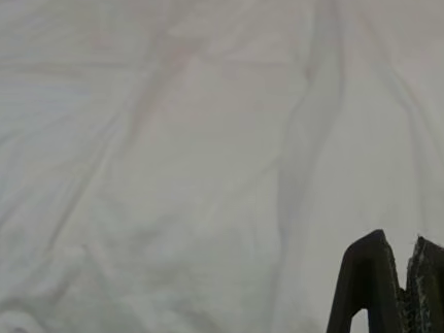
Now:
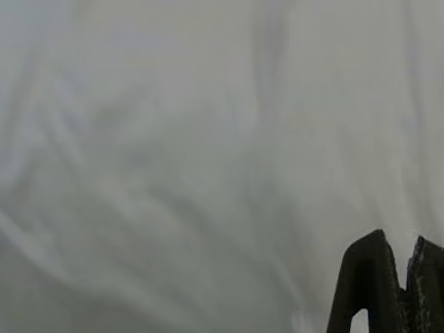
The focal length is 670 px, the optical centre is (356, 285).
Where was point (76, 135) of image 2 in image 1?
[110, 252]
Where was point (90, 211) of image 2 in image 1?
[115, 322]
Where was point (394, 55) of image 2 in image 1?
[402, 191]
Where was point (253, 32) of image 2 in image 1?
[278, 168]
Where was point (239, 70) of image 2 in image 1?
[263, 200]
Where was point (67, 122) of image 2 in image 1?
[103, 240]
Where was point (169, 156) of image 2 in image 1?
[194, 274]
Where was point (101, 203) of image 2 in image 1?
[126, 315]
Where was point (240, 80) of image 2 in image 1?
[263, 209]
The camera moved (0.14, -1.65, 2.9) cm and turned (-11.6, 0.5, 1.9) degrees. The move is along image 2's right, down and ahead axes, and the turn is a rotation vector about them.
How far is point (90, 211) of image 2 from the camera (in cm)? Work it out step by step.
Same point in image 1: (115, 322)
Lens distortion: small
Corrected for the turn = (115, 322) rotated by (11.6, -0.5, -1.9) degrees = (105, 194)
Parallax in y = 194 - 211 = -17 px
Pixels from centre = 194 - 285 = -91 px
Depth = (focal length * move down - pixels from centre * move ahead) / parallax = (670 * (-1.65) - (-91) * 2.9) / (-17) = (-1105.5 - (-263.9)) / (-17) = -841.6 / (-17) = 49.5 cm
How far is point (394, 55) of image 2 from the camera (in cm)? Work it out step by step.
Same point in image 1: (402, 191)
Lens distortion: small
Corrected for the turn = (402, 191) rotated by (11.6, -0.5, -1.9) degrees = (393, 45)
Parallax in y = 45 - 55 = -10 px
Pixels from centre = 45 - 285 = -240 px
Depth = (focal length * move down - pixels from centre * move ahead) / parallax = (670 * (-1.65) - (-240) * 2.9) / (-10) = (-1105.5 - (-696)) / (-10) = -409.5 / (-10) = 41.0 cm
